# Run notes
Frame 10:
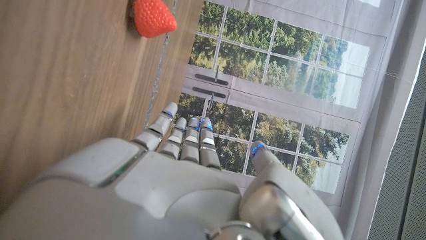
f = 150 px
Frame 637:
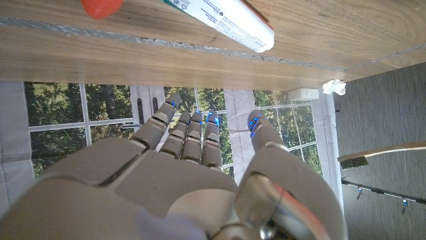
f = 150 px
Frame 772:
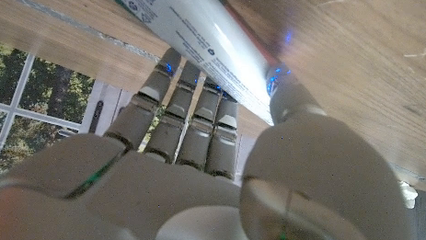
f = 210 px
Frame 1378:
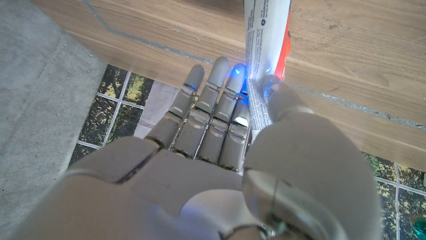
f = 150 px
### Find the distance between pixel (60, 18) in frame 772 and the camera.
about 8 in

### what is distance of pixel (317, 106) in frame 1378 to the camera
about 15 in

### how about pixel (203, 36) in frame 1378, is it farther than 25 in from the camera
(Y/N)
N

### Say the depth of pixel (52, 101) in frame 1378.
about 20 in

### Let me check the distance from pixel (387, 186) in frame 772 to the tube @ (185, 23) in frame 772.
about 4 in

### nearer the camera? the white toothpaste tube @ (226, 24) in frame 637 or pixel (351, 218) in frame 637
the white toothpaste tube @ (226, 24) in frame 637

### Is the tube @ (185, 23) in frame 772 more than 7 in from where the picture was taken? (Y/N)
N

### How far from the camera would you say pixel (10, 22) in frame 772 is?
about 10 in

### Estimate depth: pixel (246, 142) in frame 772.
about 23 in

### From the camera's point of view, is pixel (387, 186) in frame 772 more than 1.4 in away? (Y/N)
Y

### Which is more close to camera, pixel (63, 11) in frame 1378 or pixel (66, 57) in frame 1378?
pixel (63, 11) in frame 1378

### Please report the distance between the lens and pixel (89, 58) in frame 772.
about 12 in

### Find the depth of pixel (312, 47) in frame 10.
about 23 in

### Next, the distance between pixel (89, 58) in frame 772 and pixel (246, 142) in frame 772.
about 16 in

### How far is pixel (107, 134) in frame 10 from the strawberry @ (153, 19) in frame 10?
about 5 in

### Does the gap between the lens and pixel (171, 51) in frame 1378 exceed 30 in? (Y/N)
N

